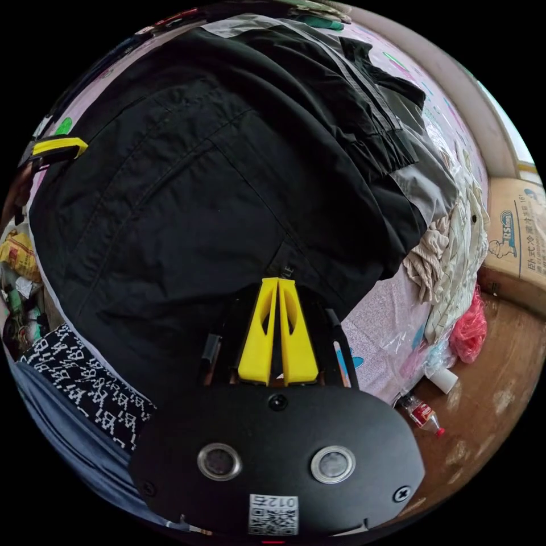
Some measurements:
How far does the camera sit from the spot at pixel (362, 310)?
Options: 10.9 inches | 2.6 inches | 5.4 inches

10.9 inches

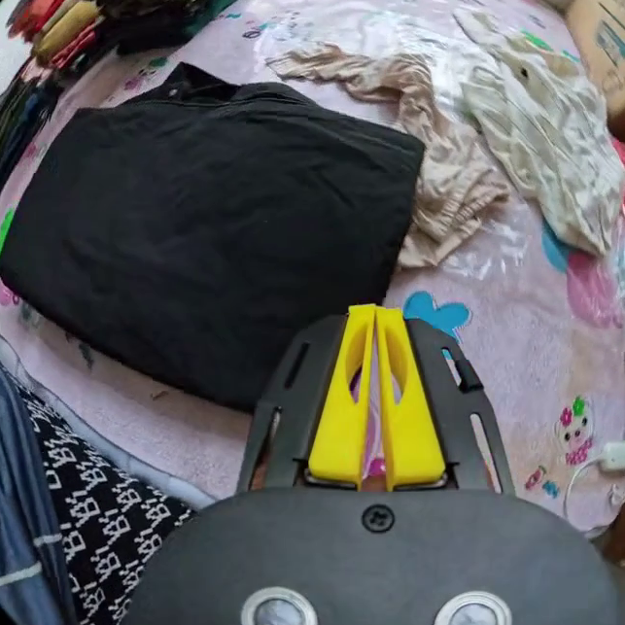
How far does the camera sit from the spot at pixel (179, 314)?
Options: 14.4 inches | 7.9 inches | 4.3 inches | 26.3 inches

14.4 inches

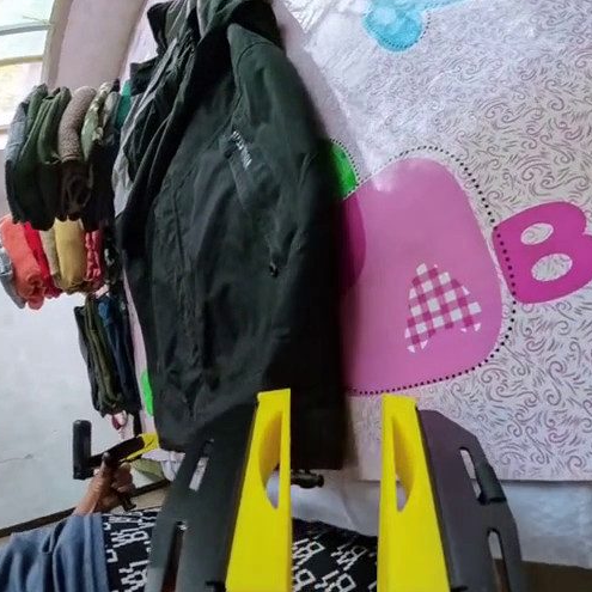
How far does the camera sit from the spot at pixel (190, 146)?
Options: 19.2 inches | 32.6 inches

19.2 inches

